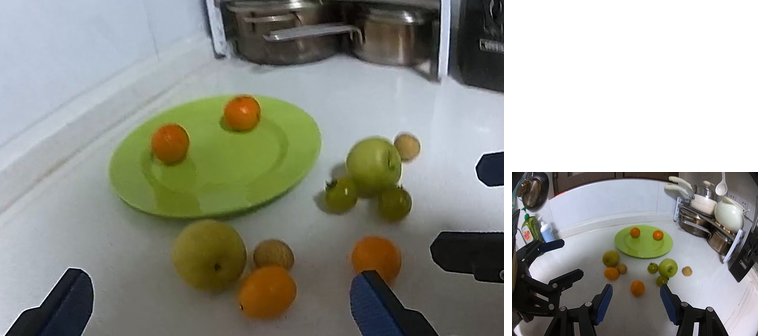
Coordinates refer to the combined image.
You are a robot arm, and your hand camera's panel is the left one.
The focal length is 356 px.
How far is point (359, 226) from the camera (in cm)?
26.8
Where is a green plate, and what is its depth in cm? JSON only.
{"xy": [225, 200], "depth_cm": 30.1}
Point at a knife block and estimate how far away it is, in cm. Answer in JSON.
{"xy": [491, 32], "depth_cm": 36.9}
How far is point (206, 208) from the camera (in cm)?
29.0
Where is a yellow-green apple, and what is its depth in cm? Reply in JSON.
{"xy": [211, 255], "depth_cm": 22.3}
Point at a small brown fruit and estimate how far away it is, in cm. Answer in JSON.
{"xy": [274, 255], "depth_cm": 23.6}
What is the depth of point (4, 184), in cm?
36.4
